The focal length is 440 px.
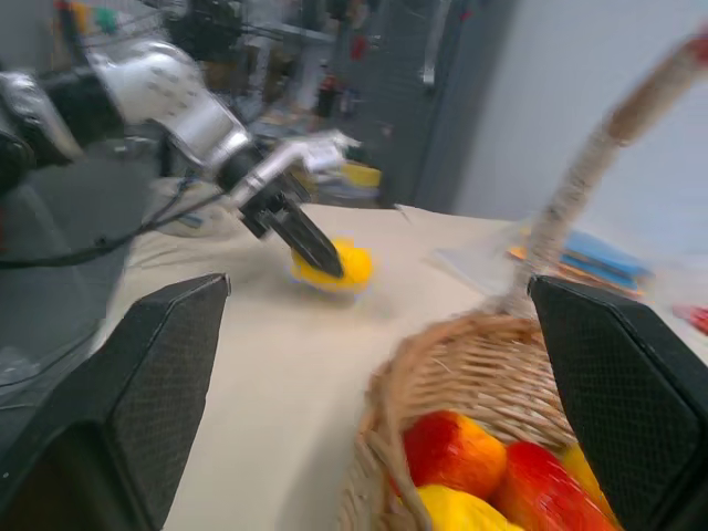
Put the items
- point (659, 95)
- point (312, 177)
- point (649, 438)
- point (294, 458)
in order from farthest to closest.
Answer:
point (312, 177) > point (294, 458) > point (659, 95) > point (649, 438)

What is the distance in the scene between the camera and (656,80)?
0.18m

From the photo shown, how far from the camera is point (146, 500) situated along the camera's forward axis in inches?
2.38

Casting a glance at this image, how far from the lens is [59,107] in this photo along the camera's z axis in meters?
0.30

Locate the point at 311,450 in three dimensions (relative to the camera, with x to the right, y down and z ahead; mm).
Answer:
(-22, 117, 271)

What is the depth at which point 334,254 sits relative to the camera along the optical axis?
15.16 inches

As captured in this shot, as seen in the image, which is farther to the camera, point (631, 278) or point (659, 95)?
point (631, 278)

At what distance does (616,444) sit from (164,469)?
0.07 metres

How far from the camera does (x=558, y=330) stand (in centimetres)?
9.0

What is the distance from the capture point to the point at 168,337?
68 mm

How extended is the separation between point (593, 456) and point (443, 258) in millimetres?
537

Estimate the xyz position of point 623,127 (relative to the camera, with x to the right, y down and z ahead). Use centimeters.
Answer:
(12.3, -6.0, 19.3)

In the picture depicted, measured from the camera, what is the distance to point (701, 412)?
0.182ft

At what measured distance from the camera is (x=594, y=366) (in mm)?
76

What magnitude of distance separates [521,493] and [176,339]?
20.3cm

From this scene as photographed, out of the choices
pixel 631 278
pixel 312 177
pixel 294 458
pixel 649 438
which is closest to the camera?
pixel 649 438

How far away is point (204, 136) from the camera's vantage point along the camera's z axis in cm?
35.3

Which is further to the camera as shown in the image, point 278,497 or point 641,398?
point 278,497

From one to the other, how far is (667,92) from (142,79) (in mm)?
321

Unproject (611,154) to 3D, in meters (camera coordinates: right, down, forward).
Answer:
(0.122, -0.050, 0.200)

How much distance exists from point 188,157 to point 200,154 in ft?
0.04

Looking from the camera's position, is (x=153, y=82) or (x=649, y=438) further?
(x=153, y=82)

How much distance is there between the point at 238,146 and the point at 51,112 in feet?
0.43
